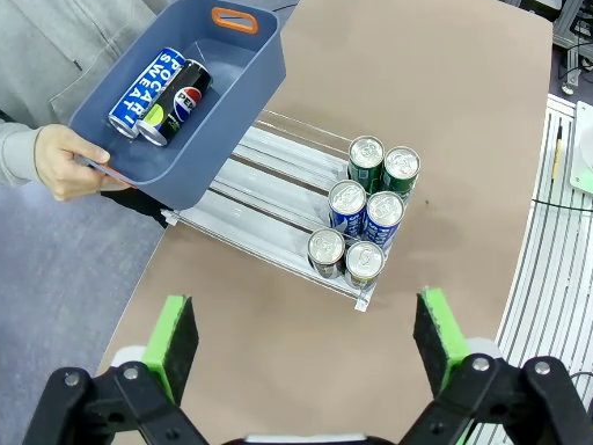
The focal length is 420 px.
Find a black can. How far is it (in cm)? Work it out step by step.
Position in the image: (187, 88)
Edge pixels: (148, 139), (204, 67)
Apparent span = sqrt((204 - 148)**2 + (139 - 67)**2) = 91 px
Actual span ~ 11.9 cm
Distance = focal length * actual span / apparent span = 420 * 11.9 / 91 = 54.9 cm
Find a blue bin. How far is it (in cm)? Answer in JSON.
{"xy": [231, 38], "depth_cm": 60.2}
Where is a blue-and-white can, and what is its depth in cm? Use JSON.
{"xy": [161, 71], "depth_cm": 53.8}
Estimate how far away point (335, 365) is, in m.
0.603
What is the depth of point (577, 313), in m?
0.705
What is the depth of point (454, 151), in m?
0.740
